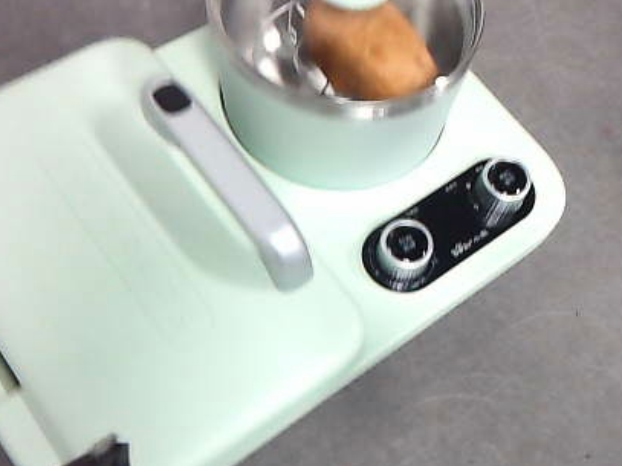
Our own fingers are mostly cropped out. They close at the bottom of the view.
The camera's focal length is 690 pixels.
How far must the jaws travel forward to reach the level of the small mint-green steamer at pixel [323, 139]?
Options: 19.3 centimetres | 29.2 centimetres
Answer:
29.2 centimetres
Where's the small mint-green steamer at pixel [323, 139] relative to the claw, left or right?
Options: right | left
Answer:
left
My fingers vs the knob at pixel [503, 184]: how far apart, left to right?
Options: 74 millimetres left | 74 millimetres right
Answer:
74 millimetres right
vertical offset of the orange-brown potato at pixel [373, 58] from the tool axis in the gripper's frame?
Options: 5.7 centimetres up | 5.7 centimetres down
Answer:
5.7 centimetres up
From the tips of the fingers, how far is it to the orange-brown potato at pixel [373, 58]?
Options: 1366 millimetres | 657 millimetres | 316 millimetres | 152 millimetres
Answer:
316 millimetres
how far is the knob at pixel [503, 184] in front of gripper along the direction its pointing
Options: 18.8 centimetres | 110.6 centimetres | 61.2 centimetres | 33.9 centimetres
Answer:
33.9 centimetres
